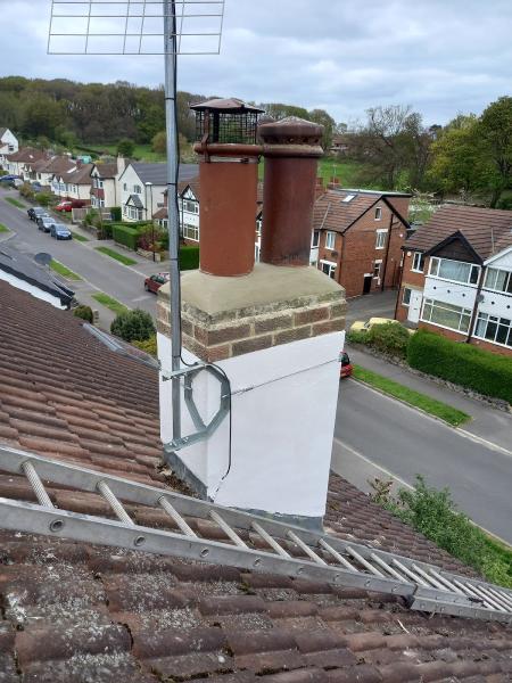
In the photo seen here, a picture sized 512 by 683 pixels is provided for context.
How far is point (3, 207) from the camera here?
65.7 m

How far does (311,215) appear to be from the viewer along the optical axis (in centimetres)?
397

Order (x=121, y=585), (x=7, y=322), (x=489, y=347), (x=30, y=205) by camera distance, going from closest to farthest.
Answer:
(x=121, y=585)
(x=7, y=322)
(x=489, y=347)
(x=30, y=205)

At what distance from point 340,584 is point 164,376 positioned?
1902mm

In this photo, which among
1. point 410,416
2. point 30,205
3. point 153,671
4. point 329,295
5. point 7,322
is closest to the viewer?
point 153,671

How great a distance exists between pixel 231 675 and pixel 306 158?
3.26 metres

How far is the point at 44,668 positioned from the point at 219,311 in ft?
6.66

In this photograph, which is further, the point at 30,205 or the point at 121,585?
the point at 30,205

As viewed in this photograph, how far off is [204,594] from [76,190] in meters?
70.4

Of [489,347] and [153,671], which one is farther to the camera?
[489,347]

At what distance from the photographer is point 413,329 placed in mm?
30344

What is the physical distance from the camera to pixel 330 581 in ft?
11.0

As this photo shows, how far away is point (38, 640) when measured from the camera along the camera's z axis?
1.76 meters

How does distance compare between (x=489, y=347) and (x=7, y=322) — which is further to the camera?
(x=489, y=347)

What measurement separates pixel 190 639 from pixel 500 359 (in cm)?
2296

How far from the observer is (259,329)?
336cm

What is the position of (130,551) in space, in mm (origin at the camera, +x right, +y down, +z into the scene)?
(-645, 1077, 2578)

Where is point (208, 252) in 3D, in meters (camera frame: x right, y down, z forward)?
(-0.33, -0.62, 3.51)

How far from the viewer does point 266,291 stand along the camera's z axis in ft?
11.4

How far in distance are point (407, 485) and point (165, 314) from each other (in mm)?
14843

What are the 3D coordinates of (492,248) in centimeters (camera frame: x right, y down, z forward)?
(1193, -469, 2539)

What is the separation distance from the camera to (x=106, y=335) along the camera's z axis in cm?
1206

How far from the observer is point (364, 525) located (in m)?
6.06
